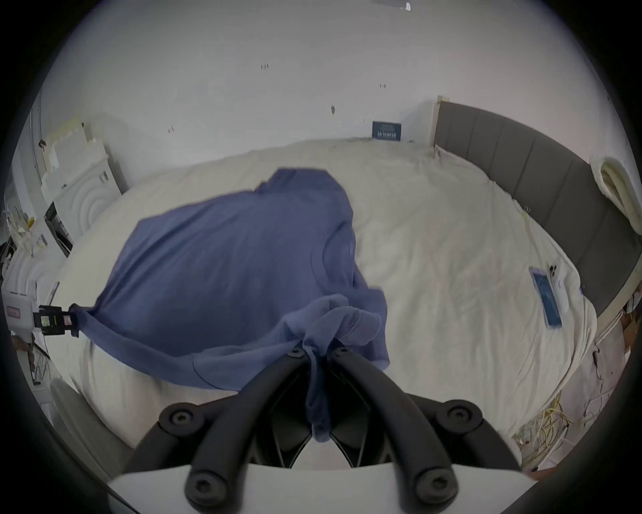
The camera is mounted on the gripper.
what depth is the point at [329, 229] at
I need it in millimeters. About 348 millimeters from the camera.
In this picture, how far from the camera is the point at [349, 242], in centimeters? 30.9 centimeters or so.
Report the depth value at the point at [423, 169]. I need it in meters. It's about 0.554 meters away.
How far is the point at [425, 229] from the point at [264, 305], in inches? Approximately 12.9 inches.
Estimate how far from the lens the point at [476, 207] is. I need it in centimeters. About 38.9 centimeters from the camera.
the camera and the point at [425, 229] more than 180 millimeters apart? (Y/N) Y
